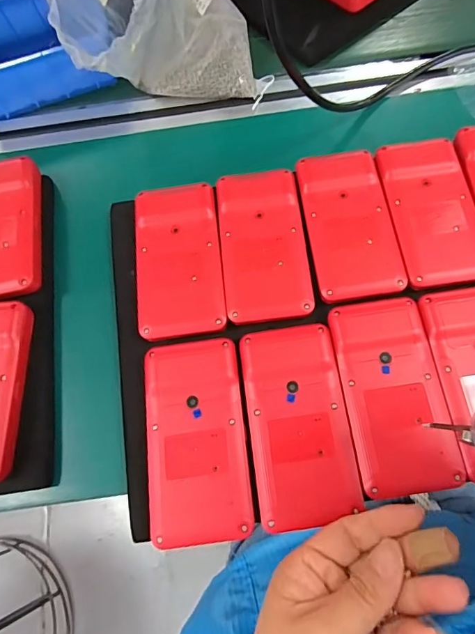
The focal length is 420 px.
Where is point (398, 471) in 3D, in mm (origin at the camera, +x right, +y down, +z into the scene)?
(97, 92, 255)

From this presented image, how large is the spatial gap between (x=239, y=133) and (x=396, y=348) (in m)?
0.241

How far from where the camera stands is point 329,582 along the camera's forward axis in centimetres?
22.1

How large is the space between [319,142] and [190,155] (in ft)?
0.390

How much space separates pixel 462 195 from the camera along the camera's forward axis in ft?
0.987

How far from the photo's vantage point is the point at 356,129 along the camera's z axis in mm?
363

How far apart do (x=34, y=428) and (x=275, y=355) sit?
0.176 metres

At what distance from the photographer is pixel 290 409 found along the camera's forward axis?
10.60 inches

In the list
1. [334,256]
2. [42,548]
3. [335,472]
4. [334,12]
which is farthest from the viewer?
[42,548]

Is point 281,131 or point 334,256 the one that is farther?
point 281,131

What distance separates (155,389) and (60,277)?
0.135 metres

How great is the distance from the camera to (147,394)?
0.283 metres

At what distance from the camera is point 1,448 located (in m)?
0.286

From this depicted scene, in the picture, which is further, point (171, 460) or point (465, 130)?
point (465, 130)

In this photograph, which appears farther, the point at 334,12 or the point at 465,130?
the point at 334,12

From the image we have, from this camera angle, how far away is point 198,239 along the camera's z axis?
1.021 feet

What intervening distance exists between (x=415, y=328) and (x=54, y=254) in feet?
0.940

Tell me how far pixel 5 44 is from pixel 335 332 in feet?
1.430

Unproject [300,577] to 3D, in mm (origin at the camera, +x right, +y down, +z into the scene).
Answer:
(33, 131, 222)

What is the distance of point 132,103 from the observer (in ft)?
1.313

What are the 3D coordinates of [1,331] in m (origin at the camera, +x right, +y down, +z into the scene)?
(-0.165, 0.009, 0.303)

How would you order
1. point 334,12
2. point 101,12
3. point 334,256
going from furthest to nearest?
point 334,12, point 101,12, point 334,256

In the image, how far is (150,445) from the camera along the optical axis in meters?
0.276
